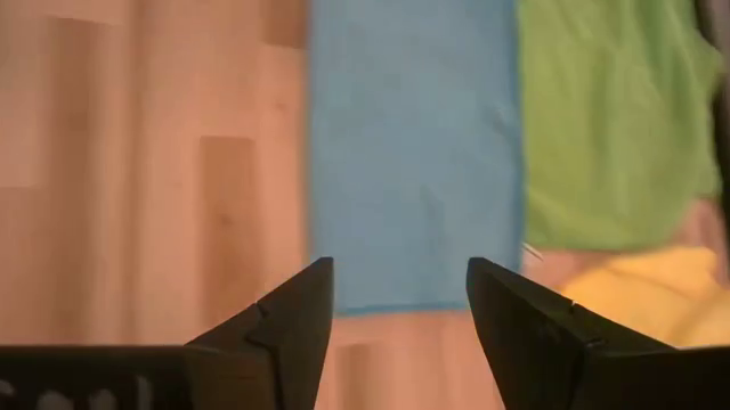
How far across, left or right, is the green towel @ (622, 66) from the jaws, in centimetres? 27.5 centimeters right to line up with the green towel @ (622, 66).
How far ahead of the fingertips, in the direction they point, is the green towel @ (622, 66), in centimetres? Roughly 34.7 centimeters ahead of the tips.
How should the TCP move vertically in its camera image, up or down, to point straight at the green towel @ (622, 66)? Up, toward the green towel @ (622, 66).
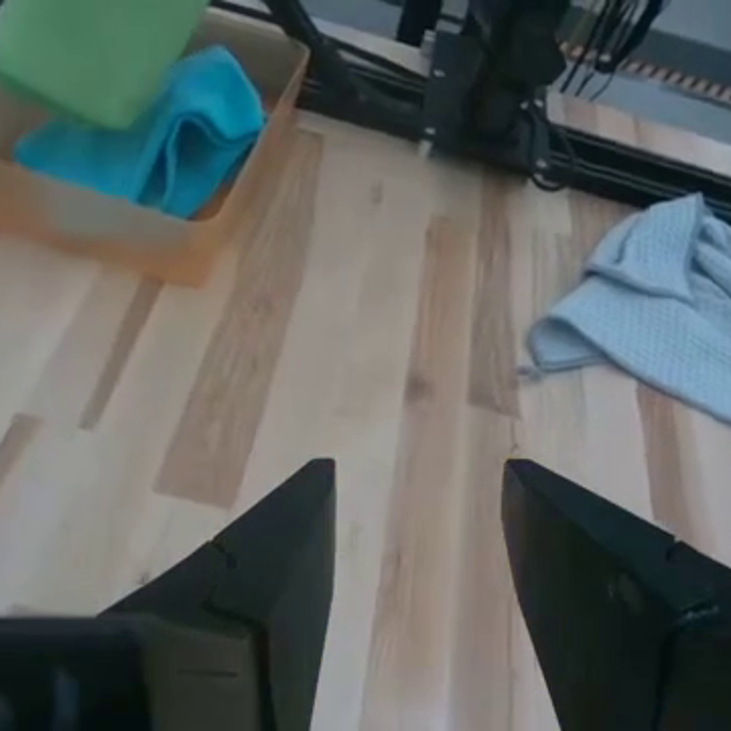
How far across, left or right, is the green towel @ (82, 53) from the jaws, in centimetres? 18.2 centimeters left to line up with the green towel @ (82, 53).
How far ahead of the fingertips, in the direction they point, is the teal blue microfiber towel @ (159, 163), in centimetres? Roughly 38.4 centimeters ahead of the tips.
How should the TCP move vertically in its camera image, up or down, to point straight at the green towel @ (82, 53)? Up, toward the green towel @ (82, 53).
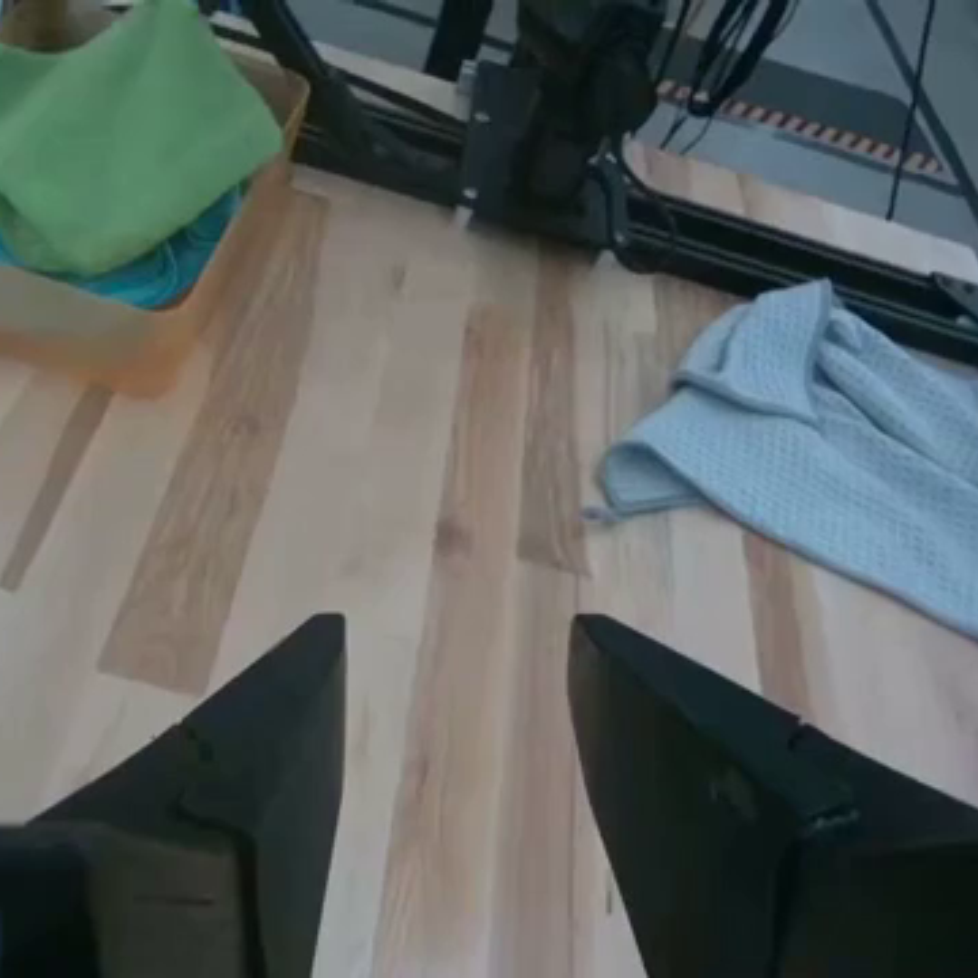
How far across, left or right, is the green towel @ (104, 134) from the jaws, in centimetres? 14.8 centimeters left to line up with the green towel @ (104, 134).
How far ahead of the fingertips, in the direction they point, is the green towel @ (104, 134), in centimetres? Roughly 38.0 centimeters ahead of the tips.
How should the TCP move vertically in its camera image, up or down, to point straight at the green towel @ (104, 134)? Up, toward the green towel @ (104, 134).
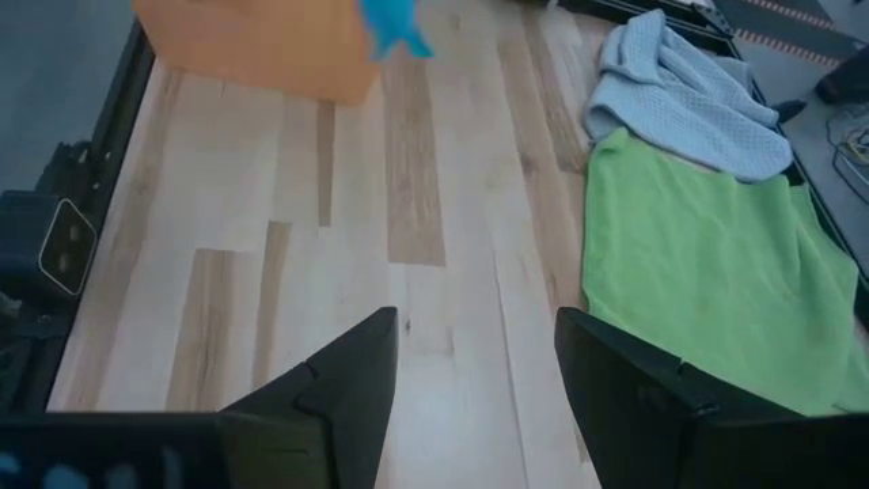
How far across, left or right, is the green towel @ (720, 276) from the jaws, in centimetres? 27.2 centimeters right to line up with the green towel @ (720, 276).
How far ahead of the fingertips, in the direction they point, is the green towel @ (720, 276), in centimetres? Roughly 30.6 centimeters ahead of the tips.
